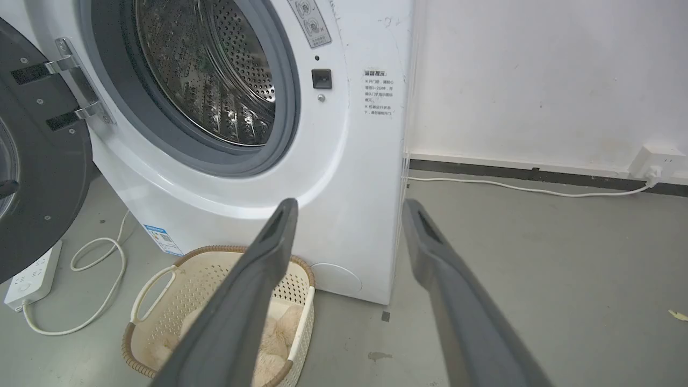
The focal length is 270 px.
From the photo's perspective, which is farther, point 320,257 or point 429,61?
point 429,61

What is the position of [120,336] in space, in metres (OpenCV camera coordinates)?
(-0.500, 0.330, 0.575)

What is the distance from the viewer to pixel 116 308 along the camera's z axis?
0.628 m

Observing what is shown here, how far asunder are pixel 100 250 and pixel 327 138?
864mm

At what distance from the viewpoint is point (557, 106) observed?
2.280 ft

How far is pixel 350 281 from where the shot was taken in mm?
526

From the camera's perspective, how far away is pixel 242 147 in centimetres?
50.8

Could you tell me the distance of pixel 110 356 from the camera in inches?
21.35

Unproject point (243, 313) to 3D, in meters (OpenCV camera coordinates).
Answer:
(-0.024, 0.030, 0.063)

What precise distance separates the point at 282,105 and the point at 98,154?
433 millimetres

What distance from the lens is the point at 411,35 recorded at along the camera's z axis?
237mm

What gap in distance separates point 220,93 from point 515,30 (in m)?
0.692

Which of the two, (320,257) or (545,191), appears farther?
(545,191)

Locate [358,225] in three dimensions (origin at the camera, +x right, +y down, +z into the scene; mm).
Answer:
(26, 54, 413)

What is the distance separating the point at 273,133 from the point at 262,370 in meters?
0.354

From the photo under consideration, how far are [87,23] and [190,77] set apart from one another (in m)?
0.148

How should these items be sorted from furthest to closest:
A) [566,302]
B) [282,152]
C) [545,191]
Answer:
1. [545,191]
2. [566,302]
3. [282,152]

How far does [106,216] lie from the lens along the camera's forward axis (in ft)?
2.950

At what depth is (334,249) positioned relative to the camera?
47.0cm

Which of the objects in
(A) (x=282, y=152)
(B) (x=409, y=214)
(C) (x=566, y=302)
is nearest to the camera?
(B) (x=409, y=214)

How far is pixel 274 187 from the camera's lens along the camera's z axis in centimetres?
44.2

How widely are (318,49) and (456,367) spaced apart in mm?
301

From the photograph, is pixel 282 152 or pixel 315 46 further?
pixel 282 152
